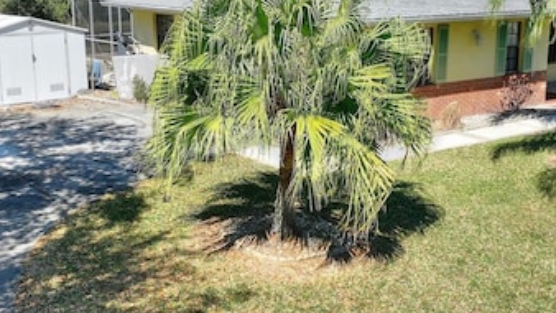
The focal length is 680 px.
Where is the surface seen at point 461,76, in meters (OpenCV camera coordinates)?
(4.24, -1.85, 15.71)

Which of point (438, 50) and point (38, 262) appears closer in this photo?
point (38, 262)

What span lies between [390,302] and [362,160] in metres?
1.54

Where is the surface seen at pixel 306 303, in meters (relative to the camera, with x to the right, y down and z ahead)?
(0.29, 1.51, 7.05)

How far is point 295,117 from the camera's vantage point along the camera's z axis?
22.8 feet

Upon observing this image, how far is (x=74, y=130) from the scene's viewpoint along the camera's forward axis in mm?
15072

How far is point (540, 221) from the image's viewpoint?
31.0 ft

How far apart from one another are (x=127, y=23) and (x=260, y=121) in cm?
1699

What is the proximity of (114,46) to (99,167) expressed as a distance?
10.6m

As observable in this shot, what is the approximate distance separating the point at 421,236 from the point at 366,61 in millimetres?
2636

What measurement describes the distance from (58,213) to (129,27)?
13808 mm

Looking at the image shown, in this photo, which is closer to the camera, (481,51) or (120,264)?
(120,264)

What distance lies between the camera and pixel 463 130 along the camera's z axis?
14832 mm

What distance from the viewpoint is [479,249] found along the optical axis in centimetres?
847

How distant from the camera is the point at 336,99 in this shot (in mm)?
7243

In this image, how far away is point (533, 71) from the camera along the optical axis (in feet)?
57.2

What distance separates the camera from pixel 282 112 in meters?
7.04

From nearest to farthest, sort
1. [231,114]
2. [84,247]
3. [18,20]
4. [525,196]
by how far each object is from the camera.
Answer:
1. [231,114]
2. [84,247]
3. [525,196]
4. [18,20]

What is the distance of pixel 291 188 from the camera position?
7.75m

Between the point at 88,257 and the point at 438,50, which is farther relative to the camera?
the point at 438,50

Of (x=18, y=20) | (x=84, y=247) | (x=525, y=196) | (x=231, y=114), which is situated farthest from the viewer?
(x=18, y=20)

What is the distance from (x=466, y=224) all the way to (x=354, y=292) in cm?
270

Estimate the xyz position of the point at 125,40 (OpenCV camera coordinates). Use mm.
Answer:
(-4881, -3722, 21566)
